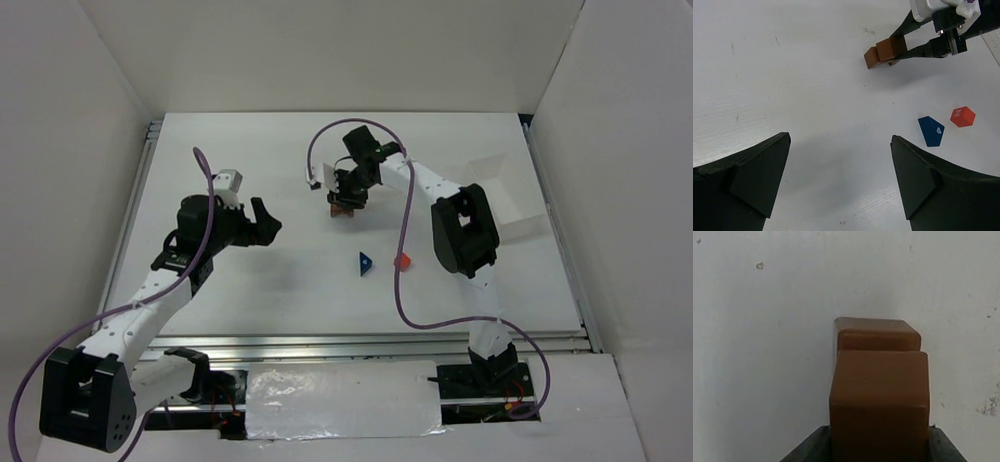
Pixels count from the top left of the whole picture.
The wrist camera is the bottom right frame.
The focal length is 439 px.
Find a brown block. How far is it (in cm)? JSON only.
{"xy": [878, 418], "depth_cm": 12.6}
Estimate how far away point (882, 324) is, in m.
0.166
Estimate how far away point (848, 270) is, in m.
0.171
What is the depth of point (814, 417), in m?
0.186
